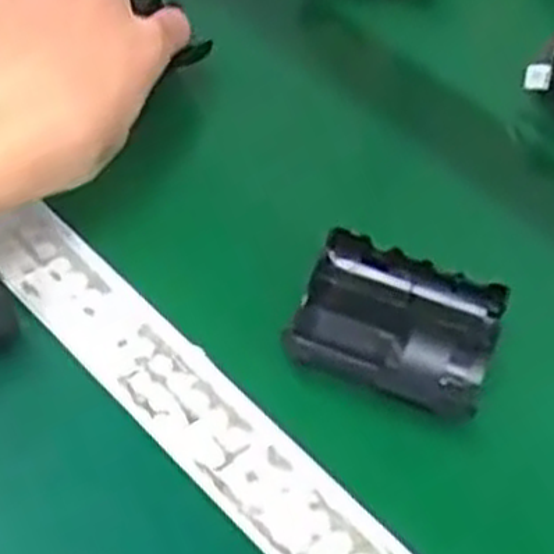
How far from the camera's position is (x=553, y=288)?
1.811ft

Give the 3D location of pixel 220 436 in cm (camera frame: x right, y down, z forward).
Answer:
(-2.2, 6.1, 40.6)

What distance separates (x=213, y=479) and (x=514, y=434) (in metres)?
0.201

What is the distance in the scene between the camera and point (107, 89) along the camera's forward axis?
408 mm

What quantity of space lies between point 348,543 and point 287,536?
0.88 inches

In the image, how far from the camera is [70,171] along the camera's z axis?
0.410 metres

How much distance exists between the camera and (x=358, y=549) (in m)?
0.385

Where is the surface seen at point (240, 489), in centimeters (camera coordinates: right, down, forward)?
(-1.4, 7.8, 39.1)

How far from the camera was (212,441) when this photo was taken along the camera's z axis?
40.4 centimetres

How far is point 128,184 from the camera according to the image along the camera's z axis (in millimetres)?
791

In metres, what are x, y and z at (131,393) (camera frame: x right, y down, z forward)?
(-0.057, 0.045, 0.410)

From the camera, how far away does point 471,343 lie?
0.429m

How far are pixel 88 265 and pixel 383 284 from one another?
12.6 centimetres

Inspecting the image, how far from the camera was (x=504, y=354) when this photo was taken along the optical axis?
0.547m

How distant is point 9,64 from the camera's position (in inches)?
15.95
